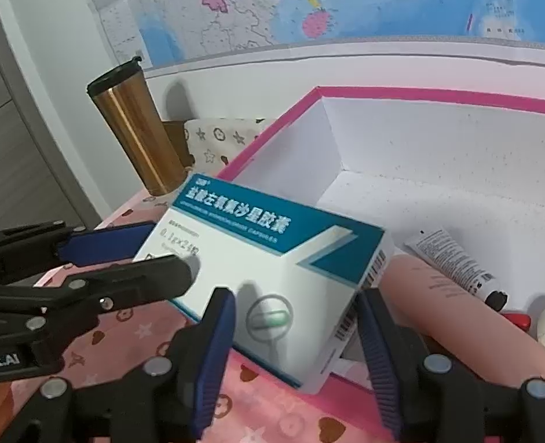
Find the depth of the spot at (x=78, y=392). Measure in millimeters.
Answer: 71 millimeters.
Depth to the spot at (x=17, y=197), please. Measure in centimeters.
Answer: 111.3 centimeters, roughly.
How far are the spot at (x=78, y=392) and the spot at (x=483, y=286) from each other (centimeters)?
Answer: Around 23.1 centimeters.
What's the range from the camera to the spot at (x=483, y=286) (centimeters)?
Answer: Maybe 20.5 centimeters.
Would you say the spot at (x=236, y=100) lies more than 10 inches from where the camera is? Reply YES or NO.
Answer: YES
